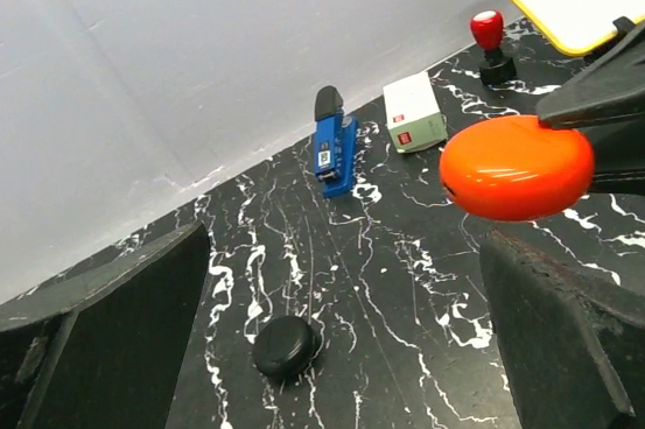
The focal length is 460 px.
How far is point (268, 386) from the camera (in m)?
0.34
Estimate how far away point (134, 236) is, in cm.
60.3
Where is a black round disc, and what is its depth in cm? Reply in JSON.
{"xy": [284, 347], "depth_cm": 33.2}
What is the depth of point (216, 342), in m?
0.39
